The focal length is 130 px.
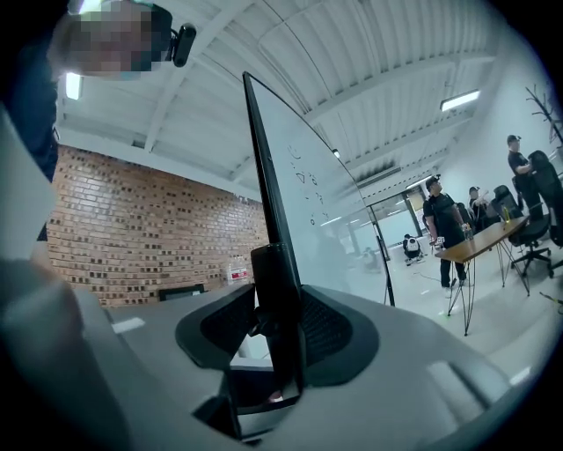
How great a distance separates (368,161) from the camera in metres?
2.134

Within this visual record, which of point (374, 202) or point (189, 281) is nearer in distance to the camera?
point (189, 281)

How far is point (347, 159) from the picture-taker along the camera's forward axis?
7.430 ft

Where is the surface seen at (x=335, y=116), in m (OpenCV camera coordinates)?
(0.684, -1.339, 1.370)

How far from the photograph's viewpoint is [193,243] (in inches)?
48.13

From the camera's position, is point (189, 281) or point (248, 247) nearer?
point (189, 281)

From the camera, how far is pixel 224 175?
74.52 inches

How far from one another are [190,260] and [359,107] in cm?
263.7

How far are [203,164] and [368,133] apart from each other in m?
2.545

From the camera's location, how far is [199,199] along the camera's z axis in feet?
4.704

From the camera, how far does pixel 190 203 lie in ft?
4.357

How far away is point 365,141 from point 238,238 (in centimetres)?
254.7

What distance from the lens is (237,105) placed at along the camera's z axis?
1079 mm

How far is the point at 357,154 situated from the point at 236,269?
2718 millimetres

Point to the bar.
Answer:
(274, 283)

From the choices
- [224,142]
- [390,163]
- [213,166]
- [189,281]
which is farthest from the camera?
[390,163]

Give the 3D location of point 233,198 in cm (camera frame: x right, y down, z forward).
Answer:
(-72.1, -34.4, 190.1)

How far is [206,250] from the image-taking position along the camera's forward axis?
1.321 metres
